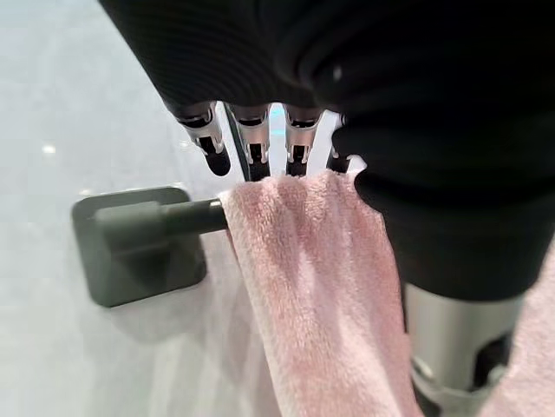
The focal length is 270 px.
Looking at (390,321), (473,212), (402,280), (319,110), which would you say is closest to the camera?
(473,212)

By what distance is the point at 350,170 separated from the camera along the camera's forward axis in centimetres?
17.7

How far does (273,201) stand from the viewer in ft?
0.499

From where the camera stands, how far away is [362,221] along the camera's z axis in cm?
17.5

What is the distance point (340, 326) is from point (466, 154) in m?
0.131

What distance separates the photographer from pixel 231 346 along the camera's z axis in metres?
0.191

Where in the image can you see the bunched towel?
[312,287]

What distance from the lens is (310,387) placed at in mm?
140

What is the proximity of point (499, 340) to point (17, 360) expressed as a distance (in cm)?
22.7

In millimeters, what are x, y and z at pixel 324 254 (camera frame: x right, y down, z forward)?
(25, 18, 162)

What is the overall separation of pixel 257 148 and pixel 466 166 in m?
0.114

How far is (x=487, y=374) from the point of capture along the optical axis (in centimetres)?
7.1

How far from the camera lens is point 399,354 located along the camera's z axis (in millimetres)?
166

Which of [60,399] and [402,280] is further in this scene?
[60,399]

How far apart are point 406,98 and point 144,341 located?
0.195 meters

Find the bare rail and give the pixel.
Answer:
(194, 215)

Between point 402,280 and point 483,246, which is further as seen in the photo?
point 402,280

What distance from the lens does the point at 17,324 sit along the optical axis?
0.515 ft

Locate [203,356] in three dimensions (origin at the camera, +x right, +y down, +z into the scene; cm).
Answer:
(-5.4, 9.0, 18.5)
